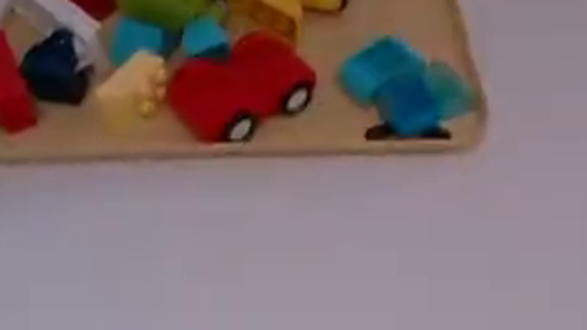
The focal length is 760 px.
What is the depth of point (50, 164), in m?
0.475
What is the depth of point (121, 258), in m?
0.440
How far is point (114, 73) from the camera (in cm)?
48.5
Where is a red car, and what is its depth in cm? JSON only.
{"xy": [219, 98], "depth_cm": 48.9}
